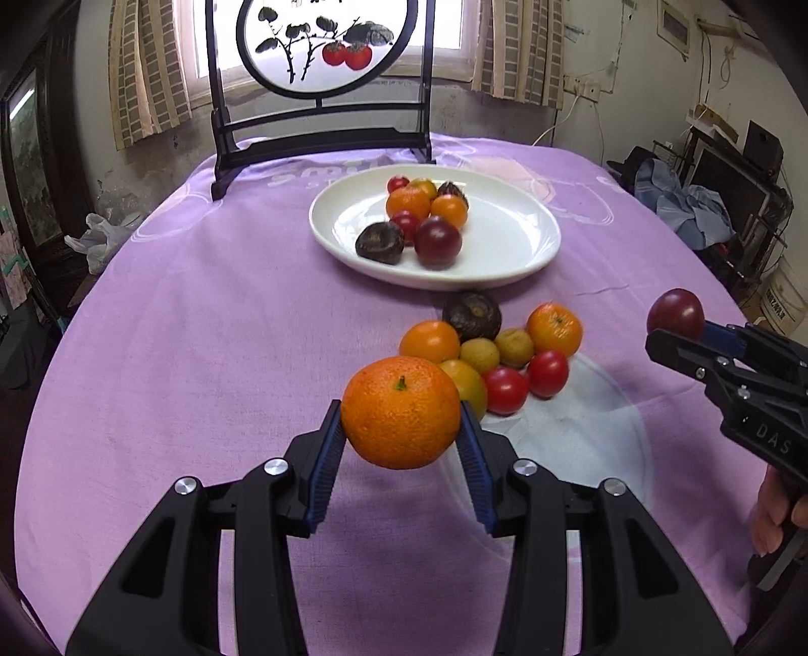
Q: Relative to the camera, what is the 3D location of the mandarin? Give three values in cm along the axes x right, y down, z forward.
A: (0.0, 2.5, 9.6)
